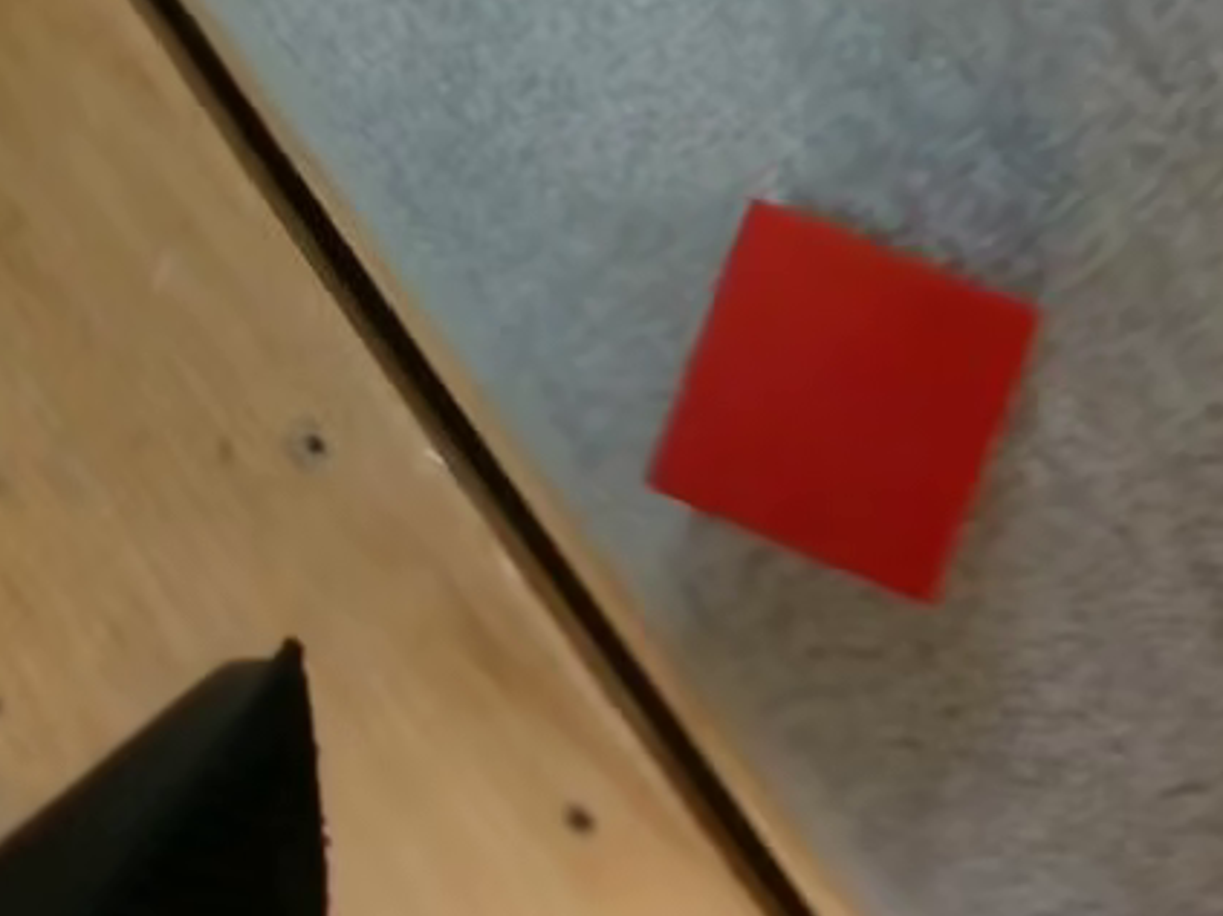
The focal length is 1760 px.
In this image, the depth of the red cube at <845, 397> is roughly 22.0 cm.
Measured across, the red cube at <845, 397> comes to 3.9 cm.
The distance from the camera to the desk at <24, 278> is 28.3 cm.
